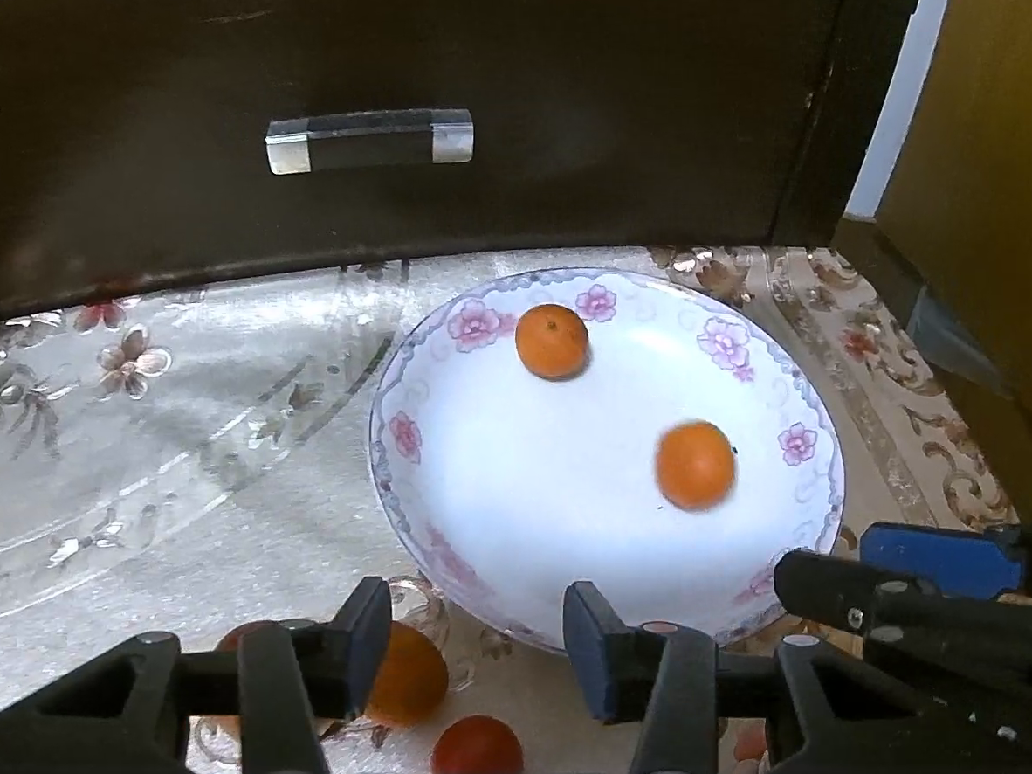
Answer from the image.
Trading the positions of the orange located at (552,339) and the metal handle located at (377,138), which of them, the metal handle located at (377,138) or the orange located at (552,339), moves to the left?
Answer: the orange
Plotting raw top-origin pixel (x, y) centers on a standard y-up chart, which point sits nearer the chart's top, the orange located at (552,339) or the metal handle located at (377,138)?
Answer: the orange
